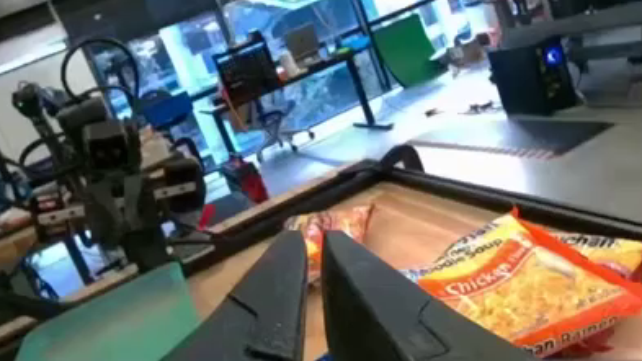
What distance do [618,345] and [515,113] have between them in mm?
3271

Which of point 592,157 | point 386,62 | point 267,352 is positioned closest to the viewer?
point 267,352

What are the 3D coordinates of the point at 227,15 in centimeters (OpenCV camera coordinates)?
(-77.2, -135.5, 428.4)

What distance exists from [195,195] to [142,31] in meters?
3.934

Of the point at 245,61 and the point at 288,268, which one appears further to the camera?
the point at 245,61

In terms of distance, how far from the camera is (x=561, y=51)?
3220 mm

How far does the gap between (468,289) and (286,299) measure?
0.321 m

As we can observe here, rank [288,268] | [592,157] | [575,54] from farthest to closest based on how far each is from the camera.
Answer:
[575,54], [592,157], [288,268]

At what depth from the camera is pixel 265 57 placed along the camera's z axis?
136.52 inches

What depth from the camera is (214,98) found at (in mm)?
3556

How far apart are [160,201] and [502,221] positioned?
358mm

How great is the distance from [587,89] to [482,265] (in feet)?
11.112

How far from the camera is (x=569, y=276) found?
0.373 meters

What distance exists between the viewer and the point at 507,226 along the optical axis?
0.442 m

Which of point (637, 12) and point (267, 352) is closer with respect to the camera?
point (267, 352)

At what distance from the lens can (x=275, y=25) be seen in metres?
4.391

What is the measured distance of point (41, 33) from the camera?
3.913 meters

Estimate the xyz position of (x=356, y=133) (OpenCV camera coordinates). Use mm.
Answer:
(232, -322, 3626)

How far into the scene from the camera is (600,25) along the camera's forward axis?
3031mm

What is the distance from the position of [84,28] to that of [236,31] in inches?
47.25

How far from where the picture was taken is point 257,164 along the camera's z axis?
11.979ft

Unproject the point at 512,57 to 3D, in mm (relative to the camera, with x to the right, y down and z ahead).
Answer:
(1152, -748, 3324)

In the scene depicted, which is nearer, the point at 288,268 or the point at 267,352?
the point at 267,352
